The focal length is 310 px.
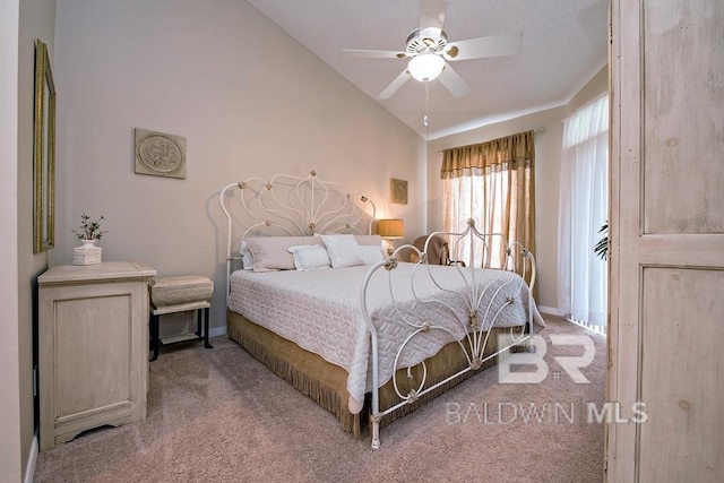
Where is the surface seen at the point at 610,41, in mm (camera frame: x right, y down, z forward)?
(735, -592, 924)

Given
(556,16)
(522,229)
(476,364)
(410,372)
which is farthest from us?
(522,229)

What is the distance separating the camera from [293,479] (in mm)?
1254

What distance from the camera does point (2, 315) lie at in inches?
41.1

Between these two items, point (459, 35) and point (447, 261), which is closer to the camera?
point (459, 35)

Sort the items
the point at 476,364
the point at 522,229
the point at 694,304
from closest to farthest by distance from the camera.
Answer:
the point at 694,304
the point at 476,364
the point at 522,229

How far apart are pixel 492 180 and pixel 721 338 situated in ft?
12.8

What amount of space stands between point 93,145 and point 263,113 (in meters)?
1.54

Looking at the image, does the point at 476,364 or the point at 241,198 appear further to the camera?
the point at 241,198

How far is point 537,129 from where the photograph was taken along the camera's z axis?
4.05 metres

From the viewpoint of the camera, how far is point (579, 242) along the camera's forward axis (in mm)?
3447

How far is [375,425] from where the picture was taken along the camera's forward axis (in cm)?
144

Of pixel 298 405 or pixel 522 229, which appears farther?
pixel 522 229

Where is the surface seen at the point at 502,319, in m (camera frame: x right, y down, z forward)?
(1.05, 0.58, 2.32)

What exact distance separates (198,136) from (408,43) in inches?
82.1

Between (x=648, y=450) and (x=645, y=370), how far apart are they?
22 centimetres

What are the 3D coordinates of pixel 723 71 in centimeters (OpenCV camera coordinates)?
(91, -43, 79)

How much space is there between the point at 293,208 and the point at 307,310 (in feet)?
6.72

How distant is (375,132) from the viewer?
4.58 metres

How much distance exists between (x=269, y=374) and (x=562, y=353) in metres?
2.40

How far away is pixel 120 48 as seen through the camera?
2592mm

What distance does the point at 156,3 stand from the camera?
2.77 m

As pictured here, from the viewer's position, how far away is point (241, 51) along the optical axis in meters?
3.25
